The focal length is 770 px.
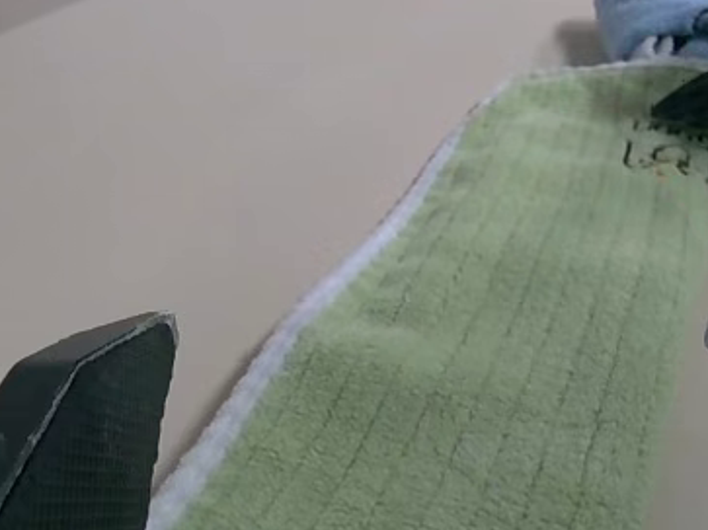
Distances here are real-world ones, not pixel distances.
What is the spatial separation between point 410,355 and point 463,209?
9.5 centimetres

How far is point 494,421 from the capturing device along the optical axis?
22.2 cm

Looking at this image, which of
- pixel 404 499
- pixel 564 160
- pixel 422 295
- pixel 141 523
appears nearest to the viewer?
pixel 141 523

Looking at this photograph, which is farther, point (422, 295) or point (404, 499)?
point (422, 295)

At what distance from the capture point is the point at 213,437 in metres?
0.216

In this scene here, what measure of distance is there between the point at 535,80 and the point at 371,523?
11.50 inches

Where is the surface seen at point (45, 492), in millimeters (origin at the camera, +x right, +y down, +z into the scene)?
(-26, 19, 65)

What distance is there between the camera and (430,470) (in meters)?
0.208

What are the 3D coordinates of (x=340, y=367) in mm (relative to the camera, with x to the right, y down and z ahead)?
(-4, 32, 238)

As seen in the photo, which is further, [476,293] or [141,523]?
[476,293]

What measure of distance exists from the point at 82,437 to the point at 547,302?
0.712 feet

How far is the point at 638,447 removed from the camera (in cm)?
22.1

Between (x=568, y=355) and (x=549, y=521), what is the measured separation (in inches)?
2.57

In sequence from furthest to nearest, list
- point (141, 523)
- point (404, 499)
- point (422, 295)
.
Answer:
point (422, 295) → point (404, 499) → point (141, 523)

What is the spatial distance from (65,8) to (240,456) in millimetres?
406

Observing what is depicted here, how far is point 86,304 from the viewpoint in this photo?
271 mm

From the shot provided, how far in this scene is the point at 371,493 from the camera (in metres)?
0.202

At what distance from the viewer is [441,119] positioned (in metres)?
0.387

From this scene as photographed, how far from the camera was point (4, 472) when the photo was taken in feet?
0.202

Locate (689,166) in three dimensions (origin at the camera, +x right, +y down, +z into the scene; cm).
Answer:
(15.3, -4.5, 34.5)

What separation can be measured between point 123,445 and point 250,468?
0.432 feet

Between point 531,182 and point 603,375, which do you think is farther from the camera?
point 531,182

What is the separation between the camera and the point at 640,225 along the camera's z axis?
31.2 centimetres
